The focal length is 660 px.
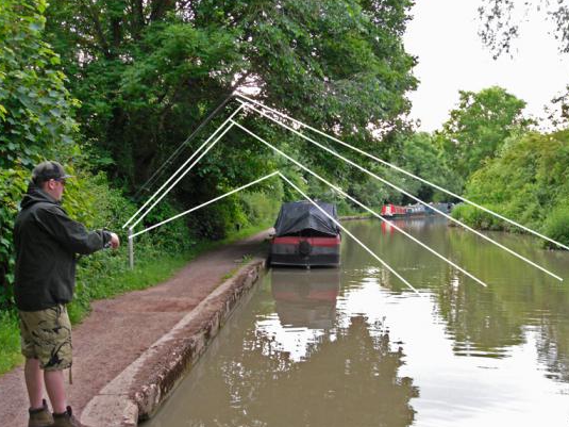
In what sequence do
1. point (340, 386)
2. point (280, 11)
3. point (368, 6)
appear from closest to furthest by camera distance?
point (340, 386), point (280, 11), point (368, 6)

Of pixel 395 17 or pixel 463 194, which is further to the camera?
pixel 463 194

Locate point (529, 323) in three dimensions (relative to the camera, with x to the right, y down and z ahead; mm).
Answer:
(3976, 1783, 10908)

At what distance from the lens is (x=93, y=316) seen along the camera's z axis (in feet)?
30.1

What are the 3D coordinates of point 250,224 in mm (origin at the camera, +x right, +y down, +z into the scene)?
(-1712, 533, 33051)

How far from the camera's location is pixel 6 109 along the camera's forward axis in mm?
7457

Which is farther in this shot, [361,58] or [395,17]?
[395,17]

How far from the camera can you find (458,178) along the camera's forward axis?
2950 inches

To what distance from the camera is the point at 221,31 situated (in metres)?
14.8

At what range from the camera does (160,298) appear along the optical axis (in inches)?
436

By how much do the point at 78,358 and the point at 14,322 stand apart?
88 centimetres

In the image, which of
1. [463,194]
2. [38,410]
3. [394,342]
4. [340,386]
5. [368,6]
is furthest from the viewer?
[463,194]

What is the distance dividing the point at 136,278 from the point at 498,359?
698 cm

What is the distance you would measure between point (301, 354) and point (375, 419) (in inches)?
99.9

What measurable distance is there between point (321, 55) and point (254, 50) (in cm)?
264

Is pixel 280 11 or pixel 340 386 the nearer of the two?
pixel 340 386

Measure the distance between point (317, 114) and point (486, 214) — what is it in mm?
27724

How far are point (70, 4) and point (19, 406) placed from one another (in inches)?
553

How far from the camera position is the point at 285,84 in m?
16.2

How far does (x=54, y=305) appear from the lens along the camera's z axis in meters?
4.28

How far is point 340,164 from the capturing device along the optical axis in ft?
64.1

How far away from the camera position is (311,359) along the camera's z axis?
27.4ft

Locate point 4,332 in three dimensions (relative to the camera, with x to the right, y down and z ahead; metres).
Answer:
(-2.89, 1.23, 6.70)
